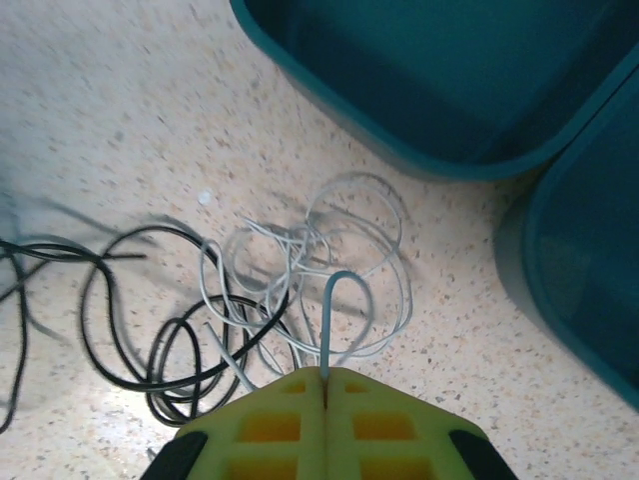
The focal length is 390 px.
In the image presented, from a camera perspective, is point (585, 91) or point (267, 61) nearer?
point (585, 91)

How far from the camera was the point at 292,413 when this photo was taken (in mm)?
71

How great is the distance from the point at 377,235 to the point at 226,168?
3.68 inches

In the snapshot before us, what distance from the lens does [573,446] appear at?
0.202 meters

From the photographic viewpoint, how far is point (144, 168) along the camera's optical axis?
0.225 m

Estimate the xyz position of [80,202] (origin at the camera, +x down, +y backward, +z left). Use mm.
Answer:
(-24, -226, 140)

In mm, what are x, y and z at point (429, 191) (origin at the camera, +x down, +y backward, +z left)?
(-29, -214, -60)

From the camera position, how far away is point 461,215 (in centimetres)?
21.2

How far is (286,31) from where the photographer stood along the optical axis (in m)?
0.214

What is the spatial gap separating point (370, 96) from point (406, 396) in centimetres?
17.9

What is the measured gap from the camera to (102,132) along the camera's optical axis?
0.747ft

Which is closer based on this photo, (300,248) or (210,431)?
(210,431)

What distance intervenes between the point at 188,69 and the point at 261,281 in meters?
0.130

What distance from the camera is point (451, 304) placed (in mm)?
210

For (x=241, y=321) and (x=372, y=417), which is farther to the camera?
(x=241, y=321)

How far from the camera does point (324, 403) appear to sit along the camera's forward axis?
0.240 ft
